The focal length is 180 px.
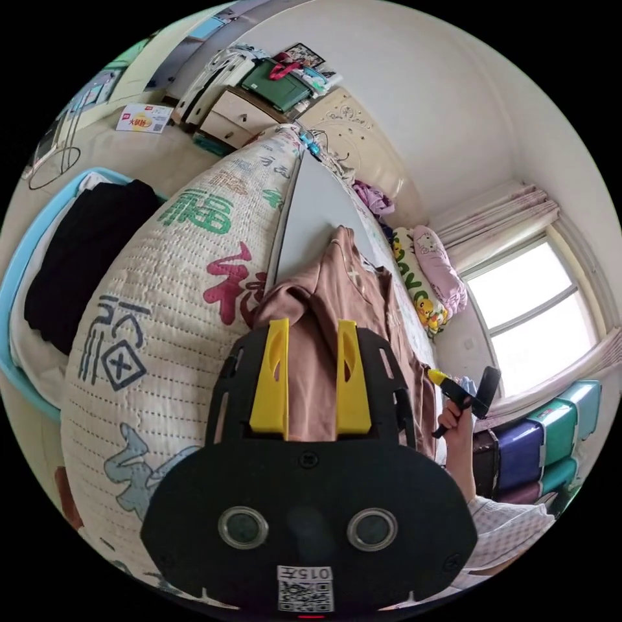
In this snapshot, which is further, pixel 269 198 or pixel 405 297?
pixel 405 297

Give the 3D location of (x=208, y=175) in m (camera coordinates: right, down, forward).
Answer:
(-0.204, -0.272, 0.252)

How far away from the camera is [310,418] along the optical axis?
17.0 cm

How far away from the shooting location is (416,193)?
5.935 feet

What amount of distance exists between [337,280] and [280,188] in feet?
1.04

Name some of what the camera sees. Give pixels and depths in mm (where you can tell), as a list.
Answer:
- blue basket (13,285)
- quilted bedspread (162,311): 125 mm
- brown shirt (336,285): 287 mm
- window (537,304)

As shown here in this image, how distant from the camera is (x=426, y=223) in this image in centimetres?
215.2

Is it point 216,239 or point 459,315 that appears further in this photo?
point 459,315

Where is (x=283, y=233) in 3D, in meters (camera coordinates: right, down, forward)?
(-0.053, -0.144, 0.297)

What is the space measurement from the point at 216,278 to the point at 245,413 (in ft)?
0.53

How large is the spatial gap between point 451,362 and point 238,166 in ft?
7.12

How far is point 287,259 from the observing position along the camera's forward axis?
0.27m

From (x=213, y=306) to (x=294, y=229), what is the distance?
0.754ft

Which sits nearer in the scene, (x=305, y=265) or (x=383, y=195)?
(x=305, y=265)

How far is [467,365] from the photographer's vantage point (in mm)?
1387

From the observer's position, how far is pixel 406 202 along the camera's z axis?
1916 millimetres

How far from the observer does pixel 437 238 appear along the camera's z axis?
144.0 centimetres

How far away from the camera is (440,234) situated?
187.6 cm
